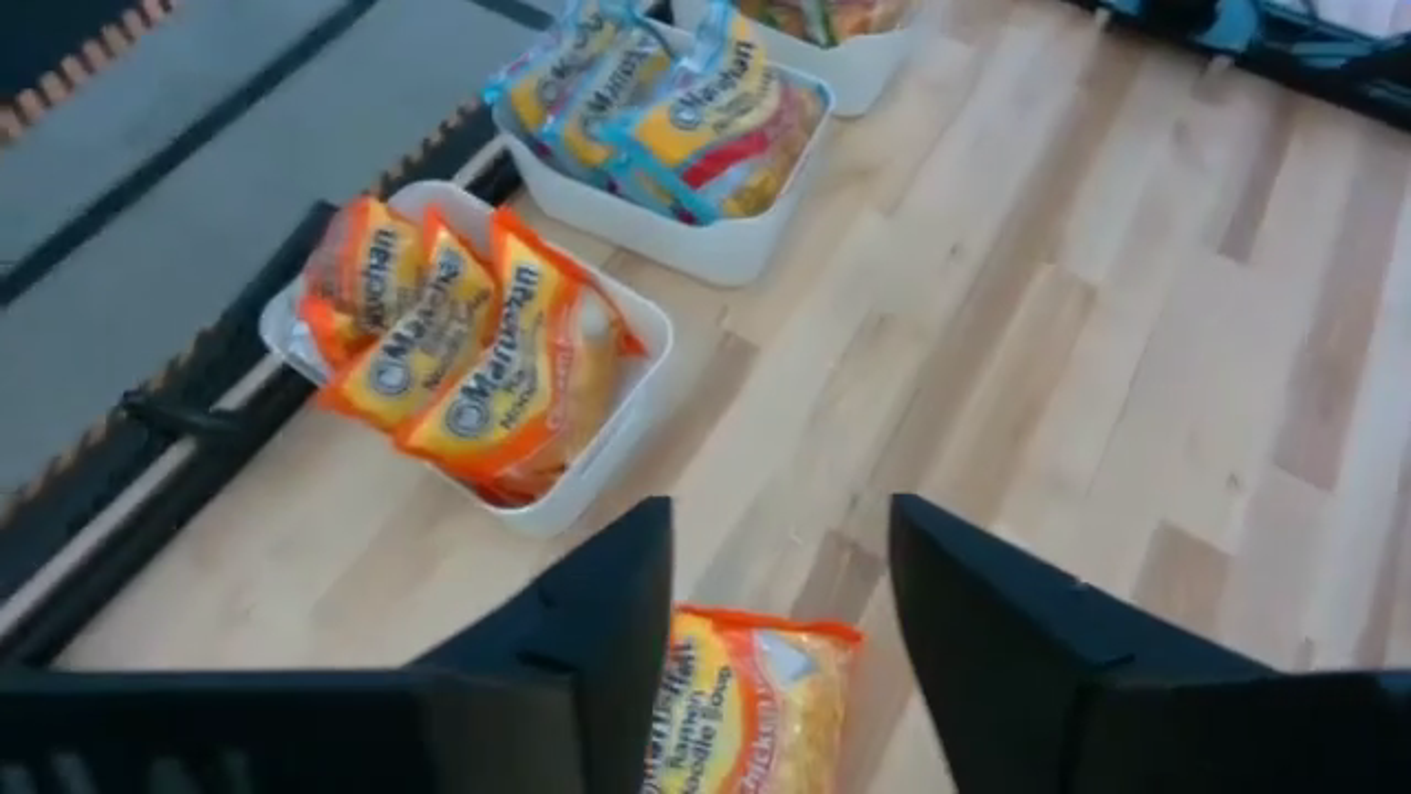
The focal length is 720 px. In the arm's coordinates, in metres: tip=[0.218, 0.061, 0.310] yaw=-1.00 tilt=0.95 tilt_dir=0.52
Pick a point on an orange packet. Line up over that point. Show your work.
Orange packet: pixel (512, 420)
Where the gripper would land: (694, 766)
Offset right in the picture ≈ -0.096 m
Offset up in the picture ≈ 0.146 m
Picture right, in the arm's axes = (cos(yaw), sin(yaw)) = (cos(-1.00), sin(-1.00)) = (0.540, -0.841)
Picture up, in the arm's axes = (-sin(yaw), cos(yaw)) = (0.841, 0.540)
Move = offset right × picture right + offset up × picture up = -0.096 × (0.540, -0.841) + 0.146 × (0.841, 0.540) = (0.071, 0.160) m
Target = tip + move = (0.218, 0.061) + (0.071, 0.160) = (0.289, 0.221) m
Length of the move = √(0.071² + 0.160²) = 0.175 m
Lined up to begin with (within 0.02 m)? 0.175 ≥ 0.02, so no
